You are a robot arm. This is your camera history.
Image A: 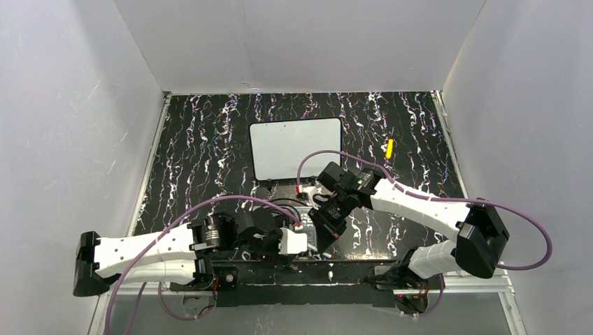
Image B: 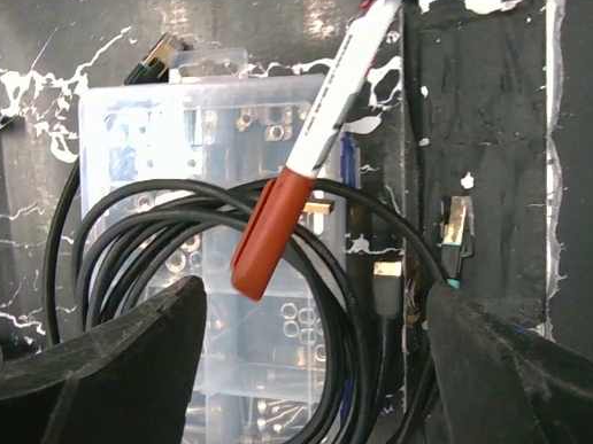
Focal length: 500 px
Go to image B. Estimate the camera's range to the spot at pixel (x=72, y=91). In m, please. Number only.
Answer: 0.308
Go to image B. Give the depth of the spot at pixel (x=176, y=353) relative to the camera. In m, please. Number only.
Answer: 0.117
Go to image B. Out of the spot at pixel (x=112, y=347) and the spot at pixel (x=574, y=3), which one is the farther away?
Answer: spot at pixel (x=574, y=3)
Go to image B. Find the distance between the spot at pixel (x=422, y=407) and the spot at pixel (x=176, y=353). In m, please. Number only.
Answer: 0.144
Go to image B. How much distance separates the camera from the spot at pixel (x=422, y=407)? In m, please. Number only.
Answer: 0.220
